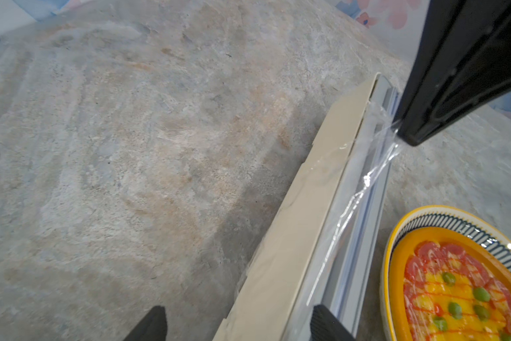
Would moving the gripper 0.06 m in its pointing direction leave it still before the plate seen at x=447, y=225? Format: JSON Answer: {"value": true}
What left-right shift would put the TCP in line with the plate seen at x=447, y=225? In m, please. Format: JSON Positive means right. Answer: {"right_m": 0.216}
